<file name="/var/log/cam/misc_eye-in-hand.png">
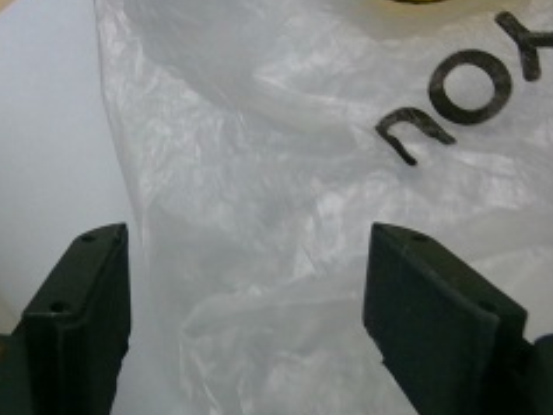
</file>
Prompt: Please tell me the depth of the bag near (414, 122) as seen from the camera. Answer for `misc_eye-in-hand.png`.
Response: 21.2 centimetres, roughly.

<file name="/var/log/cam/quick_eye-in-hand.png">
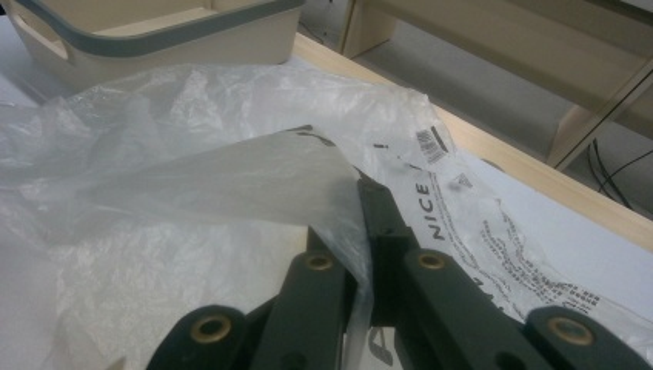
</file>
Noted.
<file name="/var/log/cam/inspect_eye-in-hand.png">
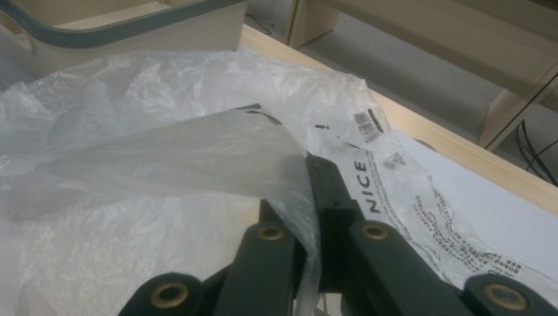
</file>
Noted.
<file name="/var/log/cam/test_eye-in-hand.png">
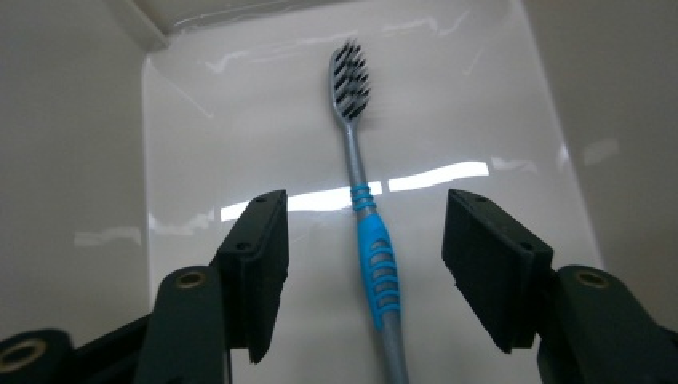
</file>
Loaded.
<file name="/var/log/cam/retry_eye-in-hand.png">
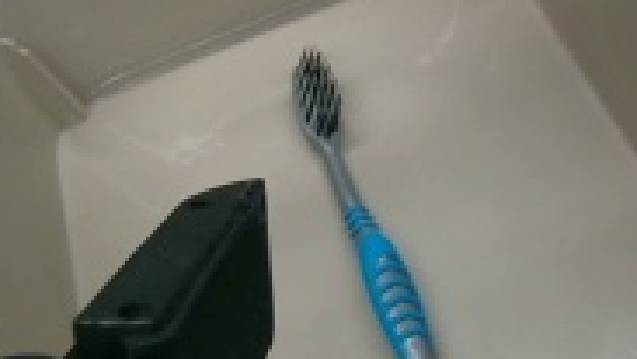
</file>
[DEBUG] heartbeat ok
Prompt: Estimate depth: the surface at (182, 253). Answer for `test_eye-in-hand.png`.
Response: The surface at (182, 253) sits about 13.9 centimetres away.

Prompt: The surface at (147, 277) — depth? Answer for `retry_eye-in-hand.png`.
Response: Roughly 7.9 centimetres.

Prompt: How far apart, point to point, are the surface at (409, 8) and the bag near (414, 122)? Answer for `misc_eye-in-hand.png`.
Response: That's roughly 6.5 centimetres.

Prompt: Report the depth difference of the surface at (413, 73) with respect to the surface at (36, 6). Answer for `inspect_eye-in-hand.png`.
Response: Close to 165.8 centimetres.

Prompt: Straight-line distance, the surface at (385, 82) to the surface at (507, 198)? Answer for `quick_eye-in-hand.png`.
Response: I get 24.4 centimetres.

